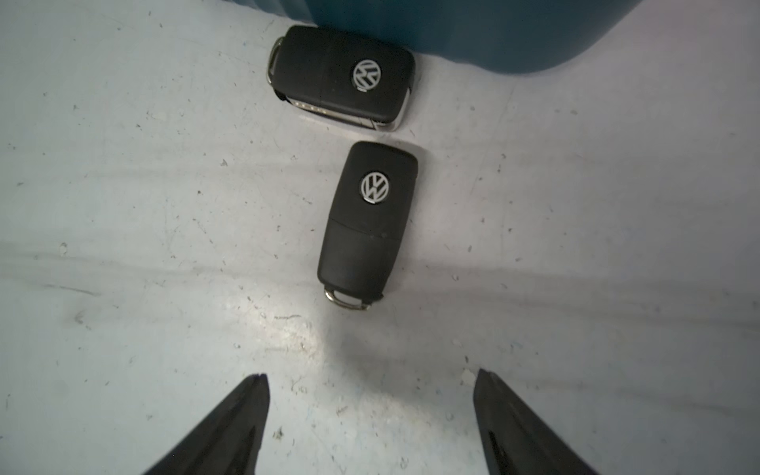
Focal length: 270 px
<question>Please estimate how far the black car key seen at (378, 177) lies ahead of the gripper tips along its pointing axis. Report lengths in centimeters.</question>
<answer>5.0 centimeters</answer>
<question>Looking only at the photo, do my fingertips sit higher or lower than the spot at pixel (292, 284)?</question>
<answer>lower</answer>
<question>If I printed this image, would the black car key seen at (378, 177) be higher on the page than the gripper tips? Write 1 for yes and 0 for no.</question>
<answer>1</answer>
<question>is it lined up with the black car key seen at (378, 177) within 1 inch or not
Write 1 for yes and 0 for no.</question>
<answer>0</answer>
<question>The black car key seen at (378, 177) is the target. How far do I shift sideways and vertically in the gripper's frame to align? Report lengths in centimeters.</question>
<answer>right: 0.2 centimeters, then up: 5.8 centimeters</answer>
